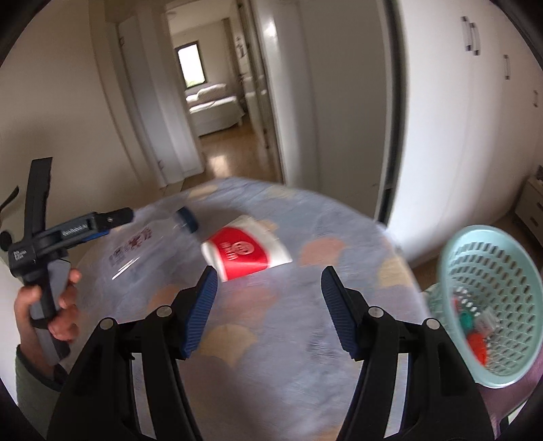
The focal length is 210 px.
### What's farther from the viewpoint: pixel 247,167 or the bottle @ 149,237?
Pixel 247,167.

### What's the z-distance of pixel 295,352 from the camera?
Approximately 16.1 cm.

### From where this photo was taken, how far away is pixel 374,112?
Depth: 44.9 cm.

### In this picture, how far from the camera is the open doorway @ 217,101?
333.4 cm, roughly.

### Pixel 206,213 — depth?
32.3 cm from the camera.

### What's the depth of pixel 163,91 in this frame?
158.0 cm from the camera.

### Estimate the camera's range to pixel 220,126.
Depth: 329.9 cm.

